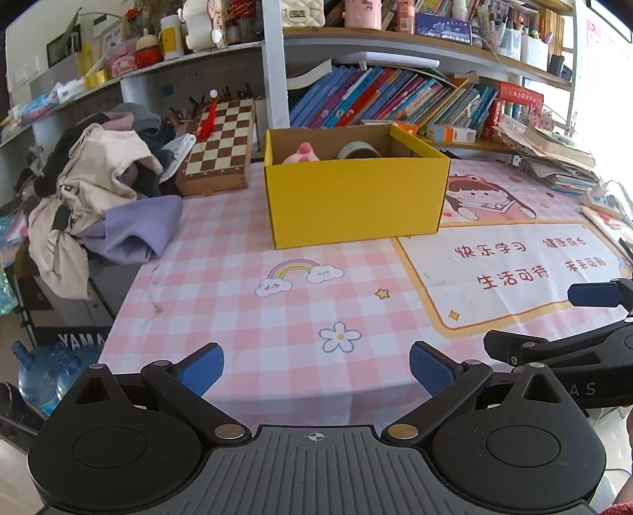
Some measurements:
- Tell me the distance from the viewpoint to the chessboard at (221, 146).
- 21.7 inches
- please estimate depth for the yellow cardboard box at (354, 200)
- 14.1 inches
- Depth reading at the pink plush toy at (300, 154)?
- 18.7 inches
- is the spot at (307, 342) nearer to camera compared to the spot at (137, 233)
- Yes
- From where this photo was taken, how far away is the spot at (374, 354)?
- 10.4 inches
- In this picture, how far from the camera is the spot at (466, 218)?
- 17.7 inches
